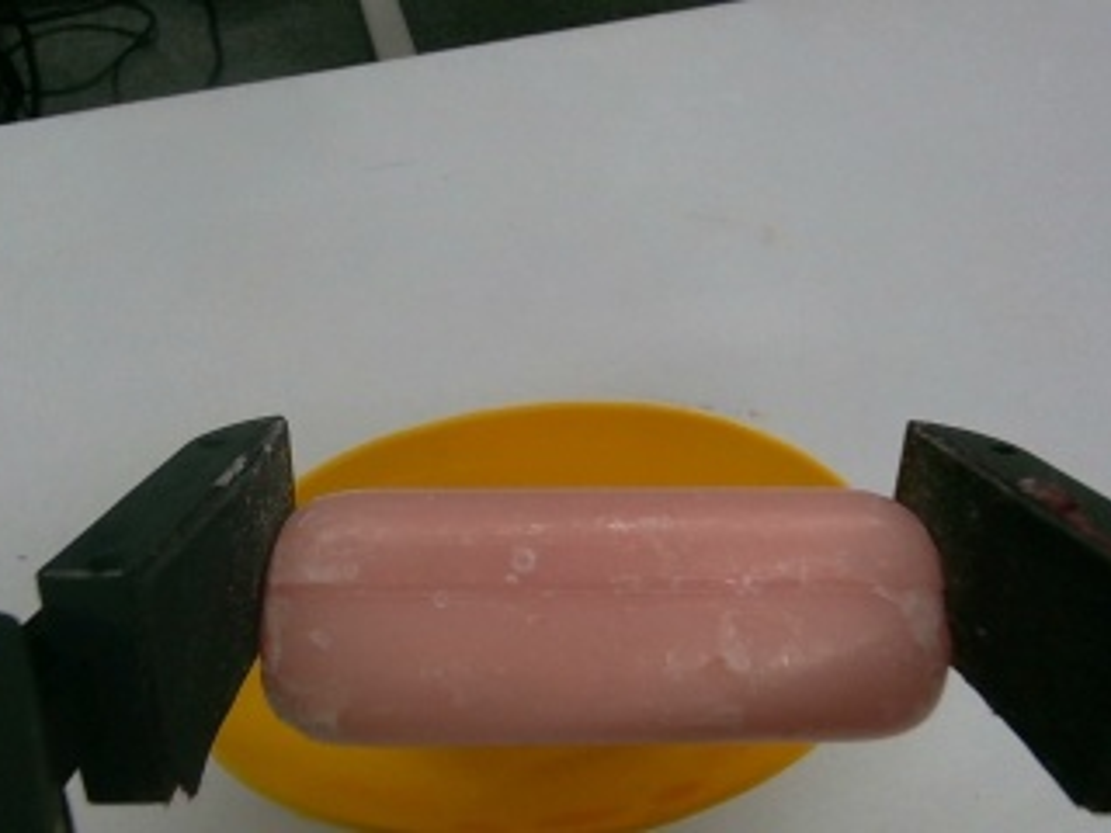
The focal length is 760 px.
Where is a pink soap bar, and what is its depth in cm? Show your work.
Location: (529, 616)
Edges: (265, 617), (942, 617)
Size in pixels = 942 − 265 = 677 px
Real size ≈ 7.2 cm
Distance from the camera = focal length × real size / size in pixels = 760 × 7.2 / 677 = 8.1 cm
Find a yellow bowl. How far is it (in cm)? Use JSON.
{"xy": [585, 442], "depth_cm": 15.4}
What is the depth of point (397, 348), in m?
0.223
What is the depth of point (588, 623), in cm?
7.8
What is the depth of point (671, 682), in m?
0.076
